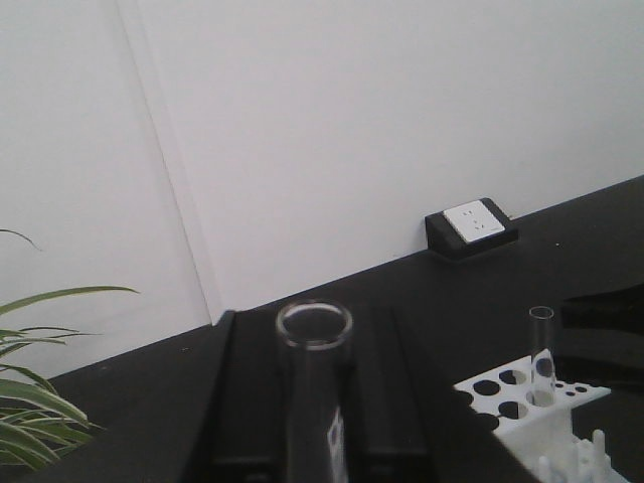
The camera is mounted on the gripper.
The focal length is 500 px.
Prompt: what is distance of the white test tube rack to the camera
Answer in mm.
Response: 413

